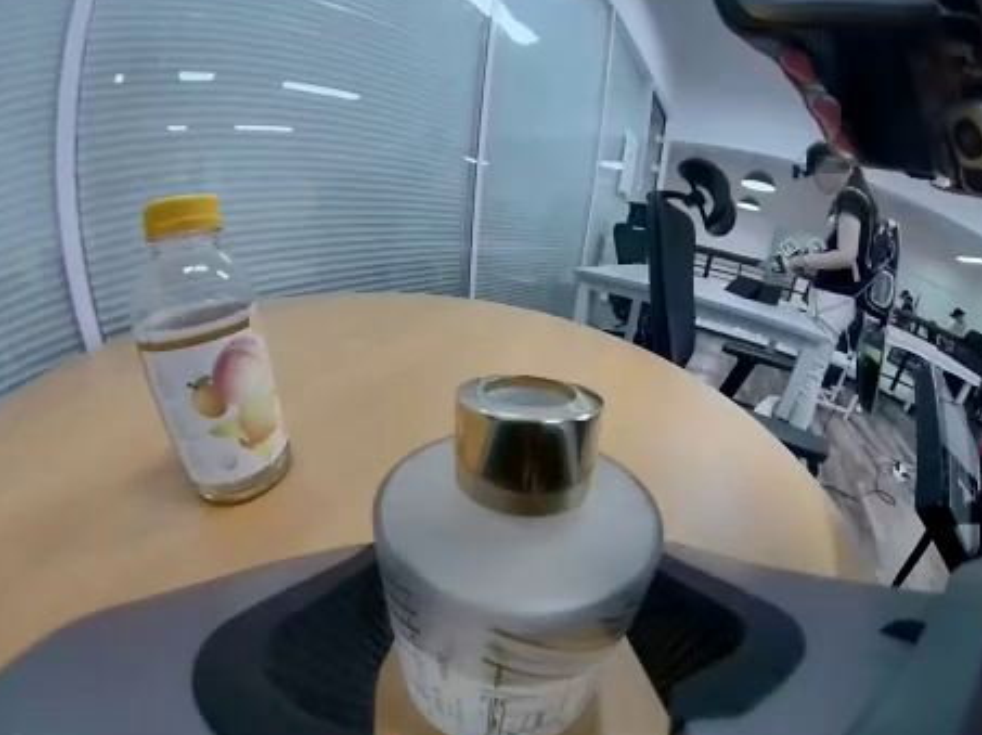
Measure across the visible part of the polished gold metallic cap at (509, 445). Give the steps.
Real size ~ 2.5 cm
Edges: (456, 445), (597, 445)
Size in the image = 597 - 456 = 141 px
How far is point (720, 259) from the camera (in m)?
3.59
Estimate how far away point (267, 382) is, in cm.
16.8
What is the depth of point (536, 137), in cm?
120.1
